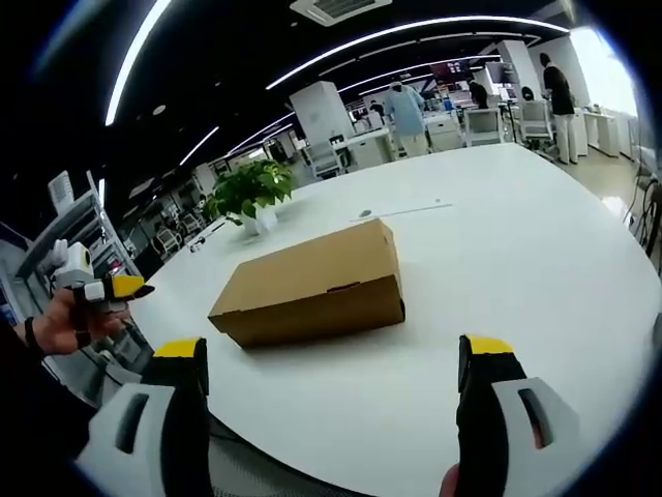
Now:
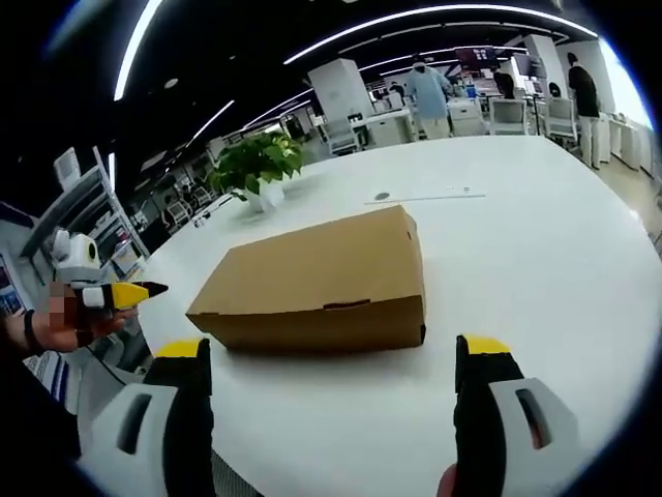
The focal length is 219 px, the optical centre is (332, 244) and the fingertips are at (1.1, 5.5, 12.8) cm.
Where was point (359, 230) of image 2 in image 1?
[348, 239]
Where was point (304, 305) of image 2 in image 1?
[310, 294]
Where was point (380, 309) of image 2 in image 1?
[367, 290]
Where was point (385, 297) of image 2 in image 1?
[370, 279]
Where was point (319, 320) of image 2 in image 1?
[324, 304]
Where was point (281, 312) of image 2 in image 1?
[292, 300]
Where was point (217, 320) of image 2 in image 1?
[236, 318]
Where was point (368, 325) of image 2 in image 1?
[360, 305]
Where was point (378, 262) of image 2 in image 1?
[364, 259]
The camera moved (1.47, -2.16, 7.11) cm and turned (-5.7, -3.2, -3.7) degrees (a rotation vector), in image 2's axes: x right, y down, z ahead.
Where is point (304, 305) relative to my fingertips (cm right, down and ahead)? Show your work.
Match in image 1: (310, 294)
Lens distortion: small
With the camera's turn undone = (310, 294) rotated by (5.7, 3.2, 3.7) degrees = (320, 270)
Shift in y = 270 - 305 = -35 px
Pixels from centre = 270 - 244 = 26 px
Depth = (focal length * move down - pixels from centre * move ahead) / shift = (219 * (-2.16) - 26 * 7.11) / (-35) = (-473.04 - 184.86) / (-35) = -657.9 / (-35) = 18.8 cm
Right of the camera ≈ -2.4 cm
Down from the camera ≈ 5.4 cm
From the fingertips = (right, down, depth) - fingertips = (-2.4, 5.4, 18.8) - (1.1, 5.5, 12.8) = (-3.5, -0.1, 6.0) cm
Would the fingertips close on that exact spot? no
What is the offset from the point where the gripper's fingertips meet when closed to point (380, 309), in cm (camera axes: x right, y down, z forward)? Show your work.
Match in image 1: (367, 290)
Lens distortion: small
With the camera's turn undone = (367, 290) rotated by (5.7, 3.2, 3.7) degrees = (377, 271)
Shift in y = 271 - 309 = -38 px
Pixels from centre = 271 - 244 = 27 px
Depth = (focal length * move down - pixels from centre * move ahead) / shift = (219 * (-2.16) - 27 * 7.11) / (-38) = (-473.04 - 191.97) / (-38) = -665.01 / (-38) = 17.5 cm
Right of the camera ≈ 4.0 cm
Down from the camera ≈ 5.4 cm
From the fingertips = (right, down, depth) - fingertips = (4.0, 5.4, 17.5) - (1.1, 5.5, 12.8) = (2.9, -0.1, 4.7) cm
Would the fingertips close on that exact spot? no
